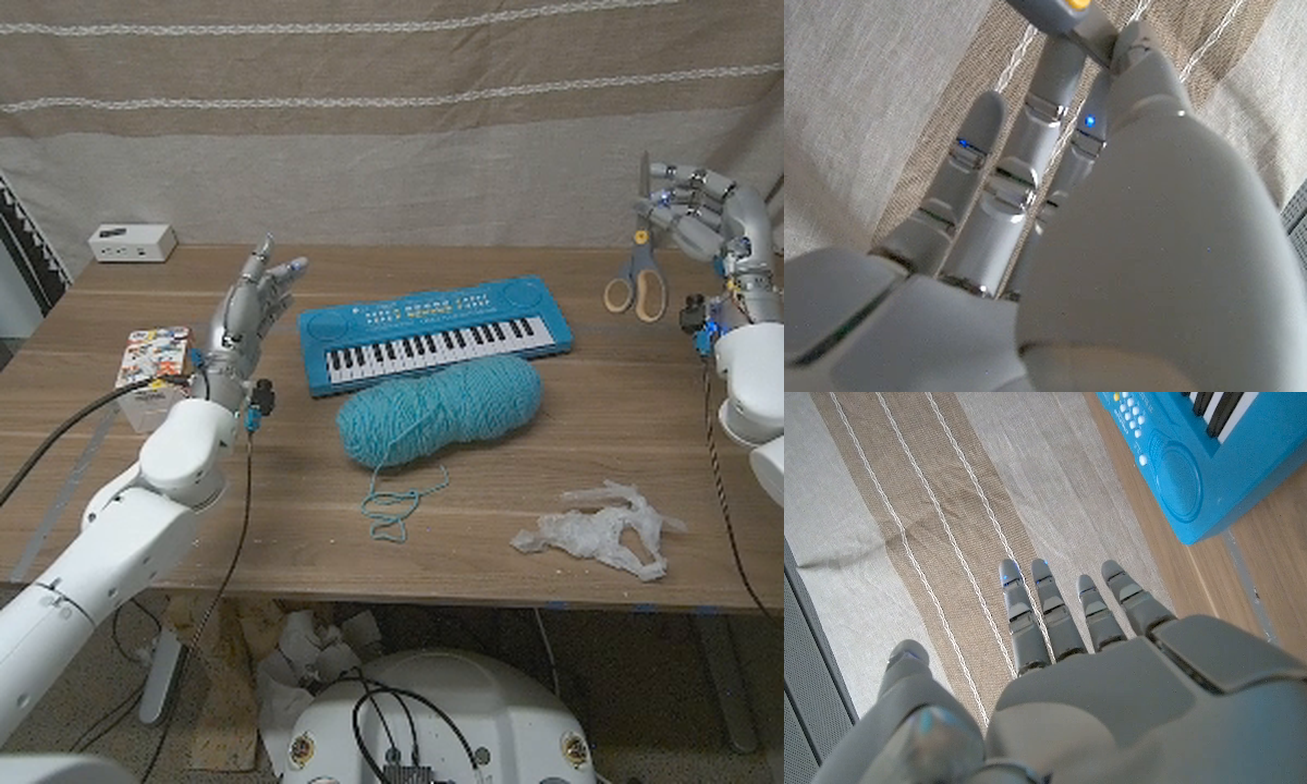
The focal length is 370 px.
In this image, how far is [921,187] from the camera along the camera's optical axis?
1.628 ft

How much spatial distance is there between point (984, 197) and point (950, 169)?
22 millimetres

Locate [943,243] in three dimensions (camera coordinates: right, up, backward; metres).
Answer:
(-0.032, -0.014, -0.120)

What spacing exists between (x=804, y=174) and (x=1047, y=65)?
17.92 inches

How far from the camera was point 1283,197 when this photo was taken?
0.615m

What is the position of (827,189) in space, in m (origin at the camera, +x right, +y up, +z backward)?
(-0.261, 0.006, -0.472)

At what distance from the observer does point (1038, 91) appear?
12.2 centimetres

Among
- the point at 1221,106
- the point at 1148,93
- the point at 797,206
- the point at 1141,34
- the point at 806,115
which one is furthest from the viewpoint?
the point at 1221,106

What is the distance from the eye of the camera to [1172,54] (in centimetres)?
51.7

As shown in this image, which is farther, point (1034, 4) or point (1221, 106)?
point (1221, 106)

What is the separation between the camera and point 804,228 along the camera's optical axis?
0.509 meters

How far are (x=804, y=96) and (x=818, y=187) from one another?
0.329 feet

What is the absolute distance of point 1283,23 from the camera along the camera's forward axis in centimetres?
52.6

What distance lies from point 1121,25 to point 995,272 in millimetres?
461

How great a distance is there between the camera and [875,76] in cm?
45.1

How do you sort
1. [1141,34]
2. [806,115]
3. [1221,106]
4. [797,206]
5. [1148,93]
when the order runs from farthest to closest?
[1221,106] → [797,206] → [806,115] → [1141,34] → [1148,93]

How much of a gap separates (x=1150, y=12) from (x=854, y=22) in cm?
35.9

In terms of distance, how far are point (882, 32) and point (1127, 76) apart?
0.426 m

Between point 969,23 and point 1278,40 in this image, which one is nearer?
point 969,23

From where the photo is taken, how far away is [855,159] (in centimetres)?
46.5

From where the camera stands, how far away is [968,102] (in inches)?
19.02

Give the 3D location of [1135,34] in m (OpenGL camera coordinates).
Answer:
(0.028, 0.045, -0.111)

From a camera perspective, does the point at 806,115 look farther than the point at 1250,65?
No
